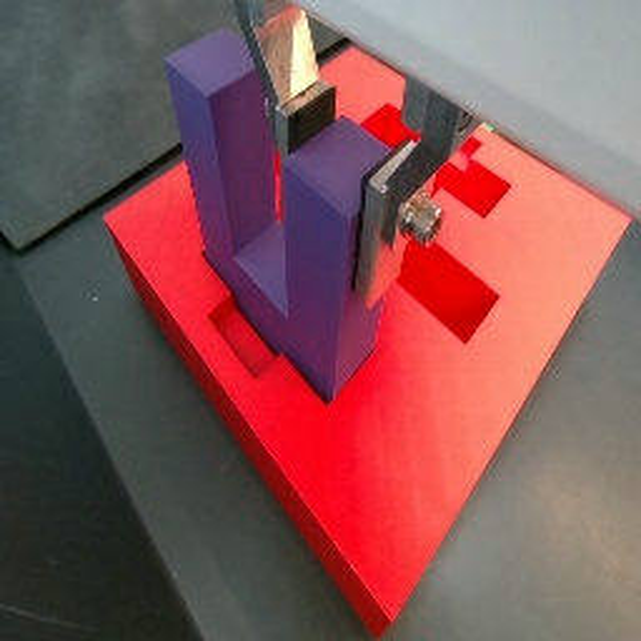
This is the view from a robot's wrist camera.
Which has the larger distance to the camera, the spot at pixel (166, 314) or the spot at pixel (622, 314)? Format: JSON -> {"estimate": "spot at pixel (622, 314)"}
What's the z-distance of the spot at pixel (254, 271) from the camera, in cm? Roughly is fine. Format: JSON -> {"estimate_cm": 20}
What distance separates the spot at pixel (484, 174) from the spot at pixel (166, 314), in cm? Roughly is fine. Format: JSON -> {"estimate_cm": 21}
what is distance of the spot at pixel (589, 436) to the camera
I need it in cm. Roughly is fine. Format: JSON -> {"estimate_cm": 23}
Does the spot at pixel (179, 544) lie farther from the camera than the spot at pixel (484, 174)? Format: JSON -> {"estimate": false}
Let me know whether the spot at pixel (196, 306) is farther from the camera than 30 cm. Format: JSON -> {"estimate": false}
